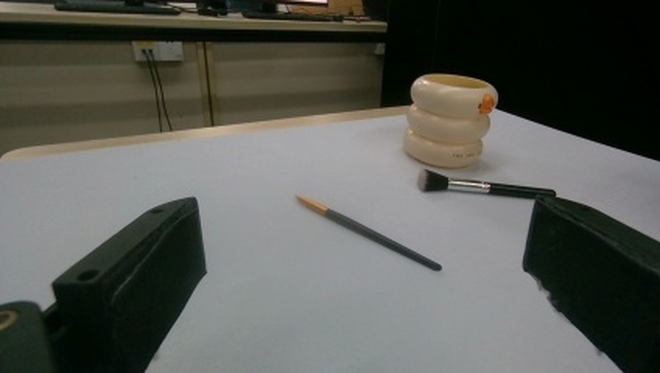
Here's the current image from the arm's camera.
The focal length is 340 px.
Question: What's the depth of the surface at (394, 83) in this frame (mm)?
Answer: 1529 mm

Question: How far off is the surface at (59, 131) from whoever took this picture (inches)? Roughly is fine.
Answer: 50 in

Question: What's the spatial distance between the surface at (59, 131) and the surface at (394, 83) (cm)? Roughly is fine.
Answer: 136 cm

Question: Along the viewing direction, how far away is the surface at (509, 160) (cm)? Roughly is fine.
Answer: 46 cm

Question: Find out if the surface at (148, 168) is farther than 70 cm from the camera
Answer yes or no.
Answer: no

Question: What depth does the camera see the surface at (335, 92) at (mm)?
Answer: 1862 mm

